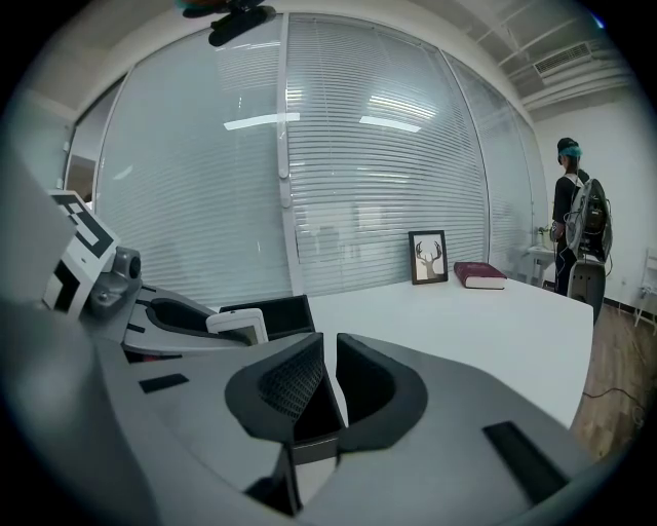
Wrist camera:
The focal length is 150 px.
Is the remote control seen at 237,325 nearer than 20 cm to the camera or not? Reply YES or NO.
YES
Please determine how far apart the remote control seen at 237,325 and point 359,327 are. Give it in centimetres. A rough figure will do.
30
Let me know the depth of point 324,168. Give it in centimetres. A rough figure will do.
49
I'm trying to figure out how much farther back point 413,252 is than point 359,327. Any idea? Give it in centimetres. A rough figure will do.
20
